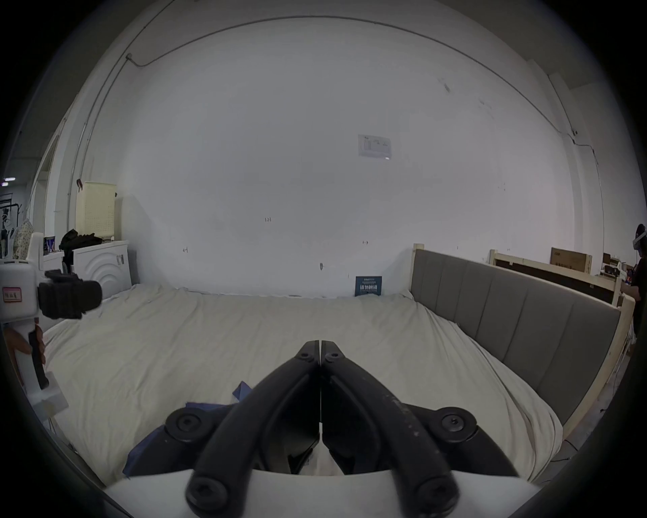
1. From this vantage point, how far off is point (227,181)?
106.2 cm
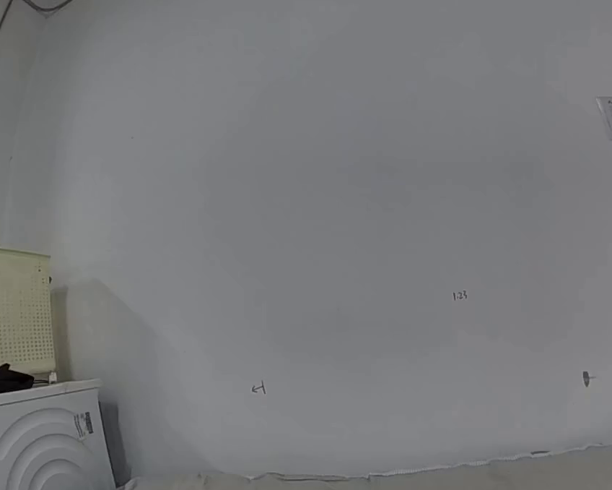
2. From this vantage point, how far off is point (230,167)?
103.0 cm
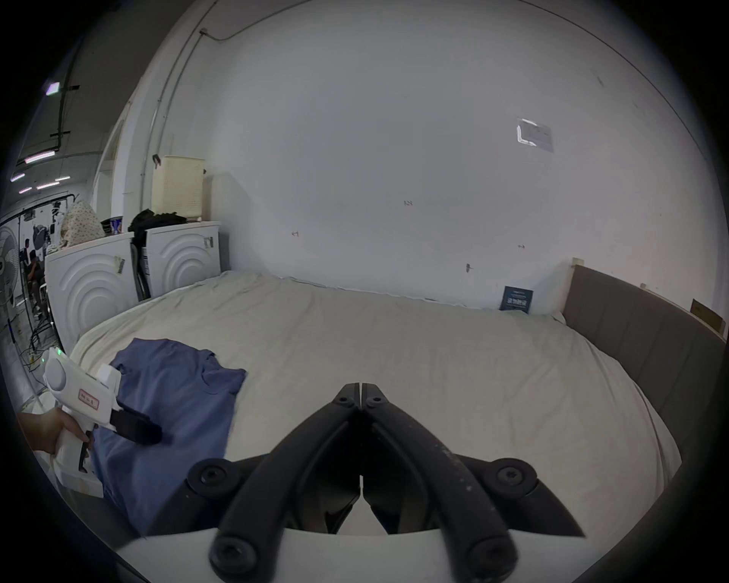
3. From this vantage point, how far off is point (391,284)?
111.3 cm
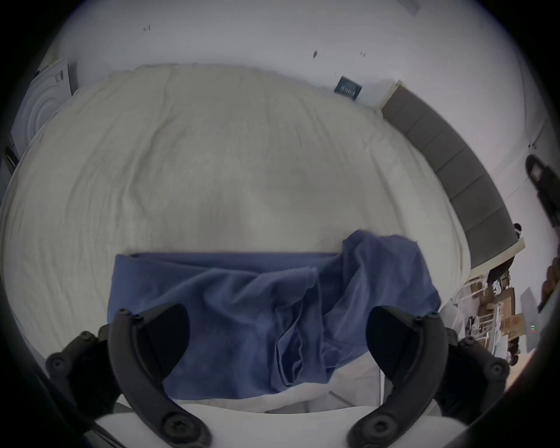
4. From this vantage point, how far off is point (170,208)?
16.6 cm
